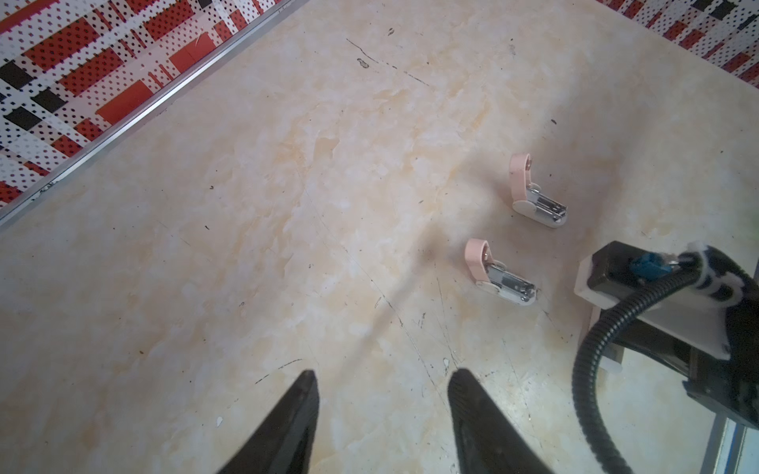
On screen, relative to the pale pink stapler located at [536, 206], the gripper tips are lower.
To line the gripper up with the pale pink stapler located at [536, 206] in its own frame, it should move 18.1 cm to the right and 2.7 cm down.
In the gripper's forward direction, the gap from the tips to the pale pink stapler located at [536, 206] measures 23.1 cm.
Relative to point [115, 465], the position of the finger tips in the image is higher.
